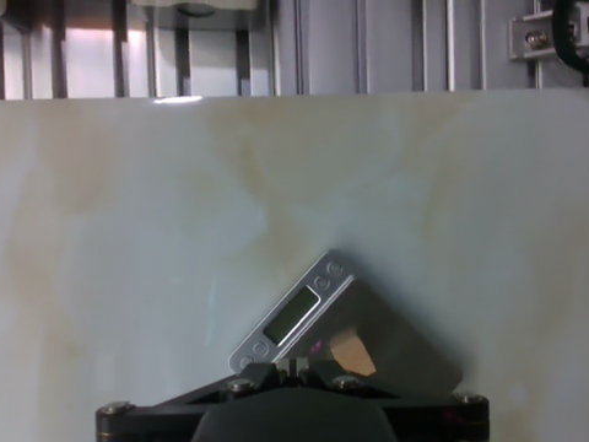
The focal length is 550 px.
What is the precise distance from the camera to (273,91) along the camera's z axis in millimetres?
374

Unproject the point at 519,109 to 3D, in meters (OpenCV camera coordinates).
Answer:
(0.155, -0.077, 0.380)

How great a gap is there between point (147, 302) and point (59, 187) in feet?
0.312

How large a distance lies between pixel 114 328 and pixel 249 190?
128 mm

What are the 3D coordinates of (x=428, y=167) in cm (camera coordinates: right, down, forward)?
(9.2, -3.7, 37.9)

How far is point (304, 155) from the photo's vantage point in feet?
1.228

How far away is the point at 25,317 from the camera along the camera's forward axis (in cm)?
36.9

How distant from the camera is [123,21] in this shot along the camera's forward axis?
36.7 cm

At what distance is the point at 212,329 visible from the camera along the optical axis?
375mm

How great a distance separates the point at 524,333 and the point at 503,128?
0.143 metres

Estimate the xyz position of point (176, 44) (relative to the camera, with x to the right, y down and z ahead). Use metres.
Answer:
(-0.079, -0.117, 0.369)

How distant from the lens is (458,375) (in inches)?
14.79

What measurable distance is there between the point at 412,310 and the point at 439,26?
7.67 inches

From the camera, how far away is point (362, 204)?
378mm

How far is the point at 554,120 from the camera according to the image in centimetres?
38.2

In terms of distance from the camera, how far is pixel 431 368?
0.370 m

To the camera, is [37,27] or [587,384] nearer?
[37,27]

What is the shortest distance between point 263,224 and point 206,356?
9.7 centimetres

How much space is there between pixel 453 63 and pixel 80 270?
287 mm
